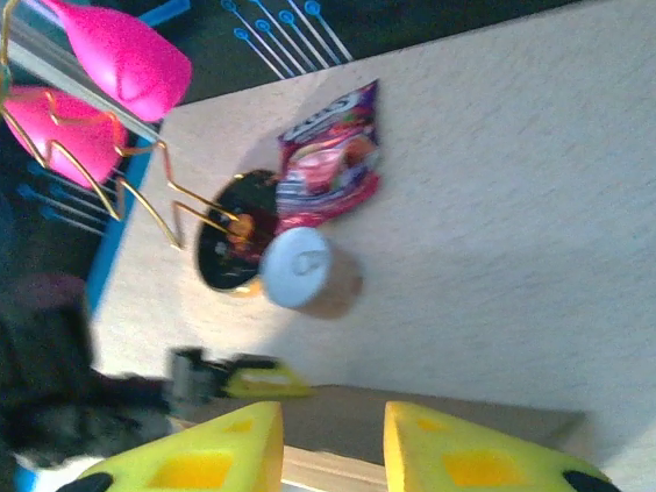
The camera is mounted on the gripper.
### How far off is the spot at pixel (221, 236) from whoever took this picture? Tell me briefly.
The spot at pixel (221, 236) sits about 21.4 inches away.

### What's the distance from my viewpoint to the spot at pixel (52, 337)? Tell me briefly.
About 10.8 inches.

### Report the point-to-point distance between the spot at pixel (289, 107) and the spot at pixel (52, 337). Tell me briefly.
About 16.1 inches, straight-line.

